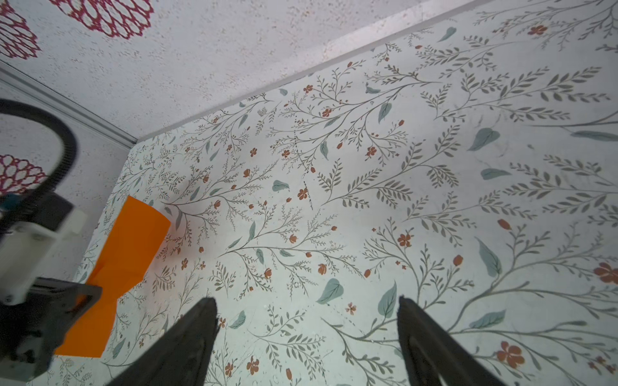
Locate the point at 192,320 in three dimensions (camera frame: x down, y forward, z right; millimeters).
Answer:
(45, 77, -41)

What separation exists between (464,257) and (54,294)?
1.248 ft

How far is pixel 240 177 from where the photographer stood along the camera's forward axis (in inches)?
15.11

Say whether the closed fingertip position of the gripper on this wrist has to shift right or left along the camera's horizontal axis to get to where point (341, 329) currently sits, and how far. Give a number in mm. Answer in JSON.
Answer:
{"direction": "right", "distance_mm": 36}

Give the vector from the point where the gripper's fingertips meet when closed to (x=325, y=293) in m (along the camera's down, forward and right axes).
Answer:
(0.061, 0.149, 0.021)

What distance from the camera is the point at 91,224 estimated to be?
2.003 ft

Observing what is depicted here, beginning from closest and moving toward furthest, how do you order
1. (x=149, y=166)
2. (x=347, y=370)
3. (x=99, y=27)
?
(x=347, y=370), (x=99, y=27), (x=149, y=166)

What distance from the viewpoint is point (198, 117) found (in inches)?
21.18

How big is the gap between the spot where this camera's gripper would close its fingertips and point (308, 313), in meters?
0.170

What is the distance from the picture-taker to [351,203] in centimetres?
27.1

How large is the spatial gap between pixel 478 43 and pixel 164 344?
399mm

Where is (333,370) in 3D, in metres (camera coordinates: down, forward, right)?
(0.169, 0.212, 0.025)

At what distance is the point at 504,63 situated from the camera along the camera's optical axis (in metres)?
0.250

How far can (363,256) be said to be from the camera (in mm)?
240

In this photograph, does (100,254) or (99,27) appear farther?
(99,27)

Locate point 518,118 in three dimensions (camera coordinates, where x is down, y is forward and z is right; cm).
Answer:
(-6.8, 22.3, 21.8)

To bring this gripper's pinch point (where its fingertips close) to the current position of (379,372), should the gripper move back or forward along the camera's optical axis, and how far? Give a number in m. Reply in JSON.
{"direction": "forward", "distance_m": 0.102}

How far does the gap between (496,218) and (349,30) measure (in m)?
0.360

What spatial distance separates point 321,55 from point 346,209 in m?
0.310

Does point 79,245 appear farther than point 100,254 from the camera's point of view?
Yes

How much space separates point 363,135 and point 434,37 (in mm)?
169

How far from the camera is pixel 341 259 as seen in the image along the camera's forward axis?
250 mm

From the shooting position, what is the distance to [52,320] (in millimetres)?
192

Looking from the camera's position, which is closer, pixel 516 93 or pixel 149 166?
pixel 516 93

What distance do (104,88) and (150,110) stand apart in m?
0.100

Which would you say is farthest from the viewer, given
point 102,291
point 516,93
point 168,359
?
point 102,291

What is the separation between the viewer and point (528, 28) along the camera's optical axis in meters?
0.254
